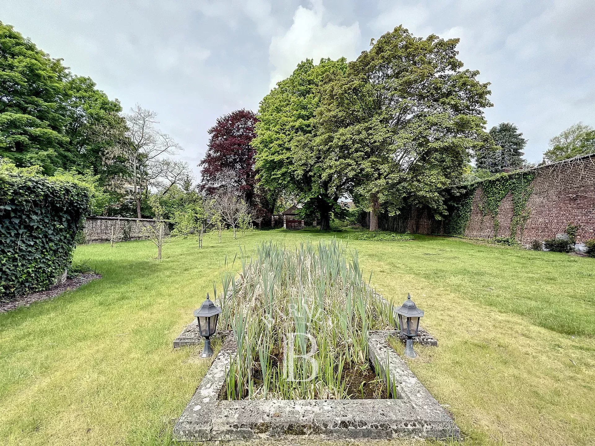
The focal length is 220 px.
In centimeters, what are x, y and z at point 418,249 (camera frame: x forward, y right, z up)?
(866, 469, -104)

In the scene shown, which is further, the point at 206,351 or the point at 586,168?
the point at 586,168

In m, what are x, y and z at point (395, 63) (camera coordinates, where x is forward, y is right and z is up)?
(11.21, 4.91, 8.01)

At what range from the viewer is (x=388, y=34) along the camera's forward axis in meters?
11.6

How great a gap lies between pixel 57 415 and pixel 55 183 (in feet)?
12.0

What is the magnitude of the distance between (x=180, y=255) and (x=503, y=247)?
12099mm

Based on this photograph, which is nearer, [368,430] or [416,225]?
[368,430]

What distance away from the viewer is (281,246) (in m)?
4.25

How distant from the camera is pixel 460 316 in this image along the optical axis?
2900 mm

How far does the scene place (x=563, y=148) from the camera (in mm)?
23562

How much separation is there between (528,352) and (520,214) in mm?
9532

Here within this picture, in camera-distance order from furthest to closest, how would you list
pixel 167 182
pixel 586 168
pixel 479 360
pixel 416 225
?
pixel 167 182 → pixel 416 225 → pixel 586 168 → pixel 479 360

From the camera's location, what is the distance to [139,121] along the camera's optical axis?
15008mm

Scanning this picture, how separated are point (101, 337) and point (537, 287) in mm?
6505

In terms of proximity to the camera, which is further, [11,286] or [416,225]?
[416,225]

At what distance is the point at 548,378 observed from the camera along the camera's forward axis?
1.78m

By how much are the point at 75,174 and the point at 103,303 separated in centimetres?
827

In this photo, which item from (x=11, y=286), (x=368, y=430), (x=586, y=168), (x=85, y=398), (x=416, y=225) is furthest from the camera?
(x=416, y=225)

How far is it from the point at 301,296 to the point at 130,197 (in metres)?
20.6

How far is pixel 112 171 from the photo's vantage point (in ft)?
53.0

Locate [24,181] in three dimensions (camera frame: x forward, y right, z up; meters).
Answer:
(3.11, -3.80, 0.57)

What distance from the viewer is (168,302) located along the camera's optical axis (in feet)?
11.2

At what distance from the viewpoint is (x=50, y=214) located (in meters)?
3.55
